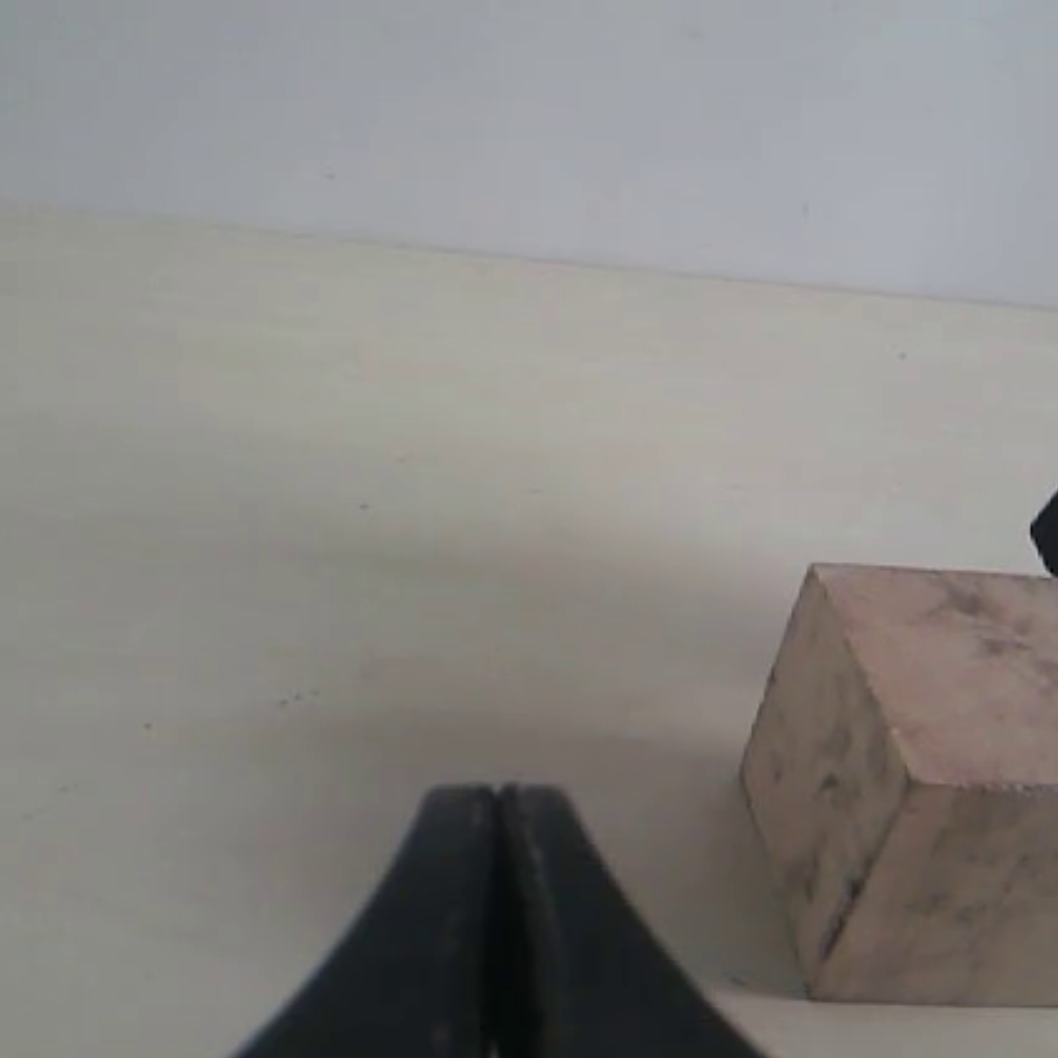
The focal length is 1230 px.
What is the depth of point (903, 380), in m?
0.61
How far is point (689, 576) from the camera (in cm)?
45.4
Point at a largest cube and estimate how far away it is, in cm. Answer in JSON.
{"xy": [978, 767], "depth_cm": 26.7}
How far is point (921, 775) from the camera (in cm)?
26.4
